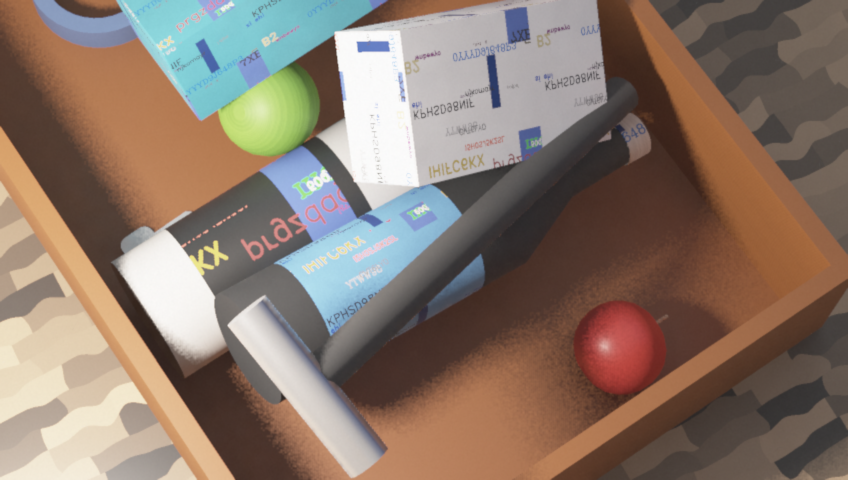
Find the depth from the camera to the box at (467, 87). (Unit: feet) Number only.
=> 4.2
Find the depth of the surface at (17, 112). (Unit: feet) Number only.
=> 4.8
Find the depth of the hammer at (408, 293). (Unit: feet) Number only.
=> 4.0
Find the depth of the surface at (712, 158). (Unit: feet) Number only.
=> 4.5
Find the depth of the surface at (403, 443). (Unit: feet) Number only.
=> 4.5
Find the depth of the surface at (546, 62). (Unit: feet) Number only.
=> 4.3
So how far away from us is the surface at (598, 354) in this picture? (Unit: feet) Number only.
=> 4.4
